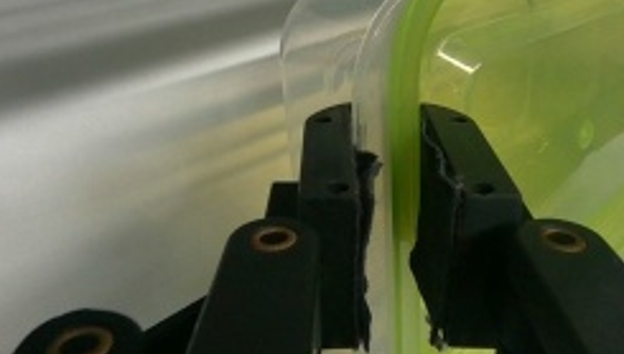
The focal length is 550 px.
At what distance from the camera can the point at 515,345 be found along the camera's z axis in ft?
0.24

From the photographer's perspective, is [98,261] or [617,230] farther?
[617,230]

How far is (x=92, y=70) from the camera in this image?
16.8cm

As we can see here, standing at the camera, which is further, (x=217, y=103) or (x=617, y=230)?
(x=617, y=230)

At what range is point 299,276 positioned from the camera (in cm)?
6.5

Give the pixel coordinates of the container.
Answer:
[561, 72]

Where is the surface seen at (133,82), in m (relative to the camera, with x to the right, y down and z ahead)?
(-0.055, -0.029, 0.171)

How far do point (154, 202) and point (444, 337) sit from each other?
9.6 centimetres

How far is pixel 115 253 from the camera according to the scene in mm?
145

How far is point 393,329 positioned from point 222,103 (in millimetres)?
97

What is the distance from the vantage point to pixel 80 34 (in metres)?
0.17

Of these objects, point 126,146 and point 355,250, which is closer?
point 355,250

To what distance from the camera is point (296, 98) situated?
179 mm

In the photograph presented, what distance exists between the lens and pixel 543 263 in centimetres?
6.5

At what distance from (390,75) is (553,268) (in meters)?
0.04

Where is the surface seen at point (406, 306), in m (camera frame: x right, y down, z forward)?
(0.018, 0.025, 0.108)

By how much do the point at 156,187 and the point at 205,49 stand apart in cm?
5.4

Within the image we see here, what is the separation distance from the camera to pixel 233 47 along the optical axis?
0.622 feet
